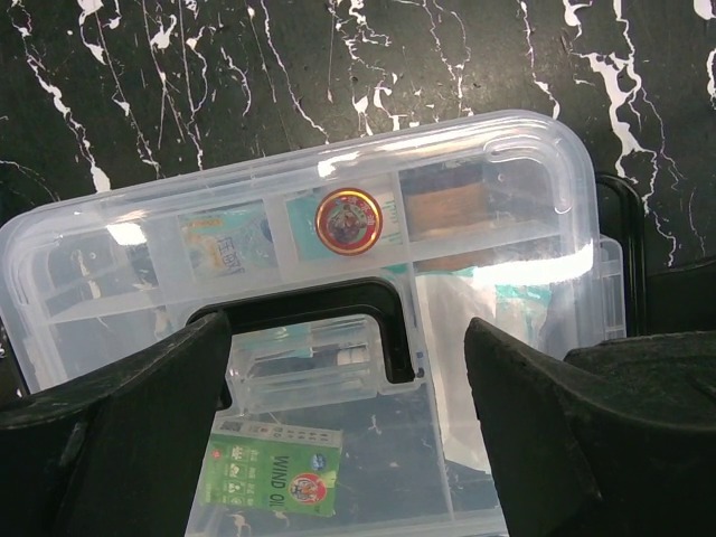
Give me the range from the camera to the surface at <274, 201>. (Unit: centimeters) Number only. 15
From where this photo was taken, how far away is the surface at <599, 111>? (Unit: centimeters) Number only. 25
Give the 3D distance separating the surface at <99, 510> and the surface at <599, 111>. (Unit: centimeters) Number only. 29
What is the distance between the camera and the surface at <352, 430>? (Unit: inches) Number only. 7
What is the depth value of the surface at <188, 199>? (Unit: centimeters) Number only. 15
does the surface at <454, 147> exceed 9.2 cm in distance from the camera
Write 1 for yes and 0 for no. 1
